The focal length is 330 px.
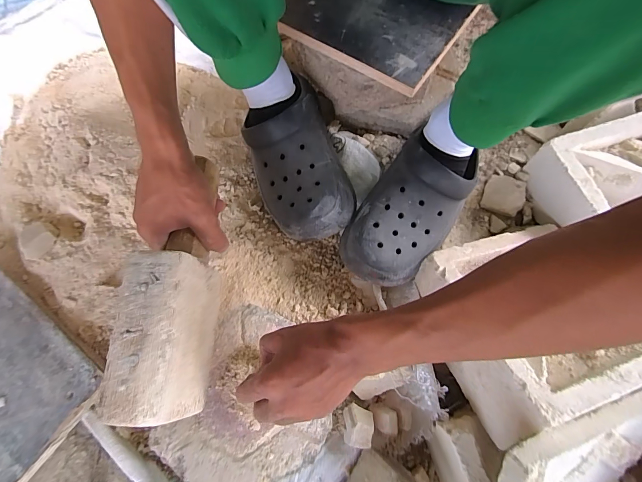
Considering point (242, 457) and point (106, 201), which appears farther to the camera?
point (106, 201)

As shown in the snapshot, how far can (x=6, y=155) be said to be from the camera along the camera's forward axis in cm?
46.8

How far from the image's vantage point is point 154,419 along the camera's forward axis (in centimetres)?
25.1

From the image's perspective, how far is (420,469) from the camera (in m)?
0.392

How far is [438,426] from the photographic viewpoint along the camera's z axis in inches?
14.47

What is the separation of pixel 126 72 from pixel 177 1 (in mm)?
86

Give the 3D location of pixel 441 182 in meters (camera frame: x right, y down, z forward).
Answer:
(0.141, -0.069, 0.385)

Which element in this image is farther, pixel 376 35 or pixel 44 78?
pixel 44 78

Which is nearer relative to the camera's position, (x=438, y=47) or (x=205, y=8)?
(x=205, y=8)

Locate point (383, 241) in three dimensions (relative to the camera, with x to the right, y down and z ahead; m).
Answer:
(0.074, 0.001, 0.388)

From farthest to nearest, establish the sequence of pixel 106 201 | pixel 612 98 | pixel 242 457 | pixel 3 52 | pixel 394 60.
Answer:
1. pixel 3 52
2. pixel 106 201
3. pixel 394 60
4. pixel 242 457
5. pixel 612 98

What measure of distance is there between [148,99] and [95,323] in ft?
0.928

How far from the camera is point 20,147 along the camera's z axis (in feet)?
1.504

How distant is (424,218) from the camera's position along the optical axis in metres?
0.401

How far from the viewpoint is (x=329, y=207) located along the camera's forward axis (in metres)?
0.389

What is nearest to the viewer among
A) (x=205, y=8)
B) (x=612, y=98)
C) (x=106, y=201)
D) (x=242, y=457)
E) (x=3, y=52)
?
(x=612, y=98)

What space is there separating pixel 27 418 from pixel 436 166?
537 mm

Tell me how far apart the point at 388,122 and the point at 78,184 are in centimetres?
42.5

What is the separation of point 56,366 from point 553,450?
0.510m

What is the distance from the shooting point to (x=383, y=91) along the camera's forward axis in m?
0.436

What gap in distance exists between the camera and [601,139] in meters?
0.423

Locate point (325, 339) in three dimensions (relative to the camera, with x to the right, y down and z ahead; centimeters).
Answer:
(0.4, 8.8, 29.2)

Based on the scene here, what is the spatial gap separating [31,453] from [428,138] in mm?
572
